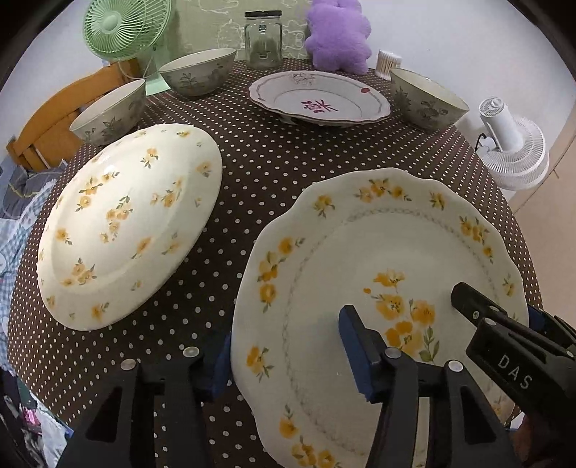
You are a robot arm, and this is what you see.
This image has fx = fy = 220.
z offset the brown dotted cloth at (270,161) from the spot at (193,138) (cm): 3.1
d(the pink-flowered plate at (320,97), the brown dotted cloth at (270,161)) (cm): 15.6
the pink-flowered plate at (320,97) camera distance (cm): 26.9
